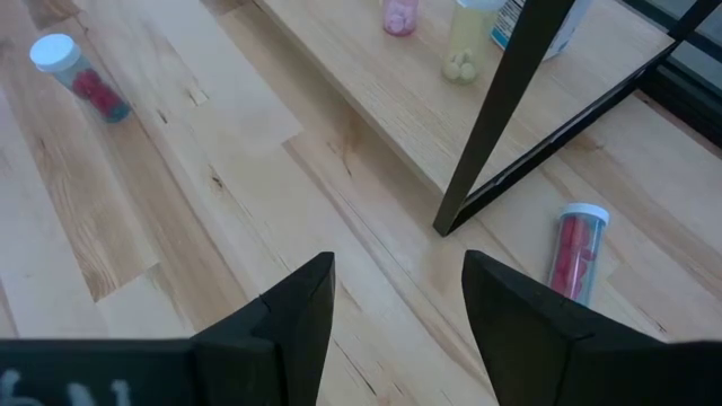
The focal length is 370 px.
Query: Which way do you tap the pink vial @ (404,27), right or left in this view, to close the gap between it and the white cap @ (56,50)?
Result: left
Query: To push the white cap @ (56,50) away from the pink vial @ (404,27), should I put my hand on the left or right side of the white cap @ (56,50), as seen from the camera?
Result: right
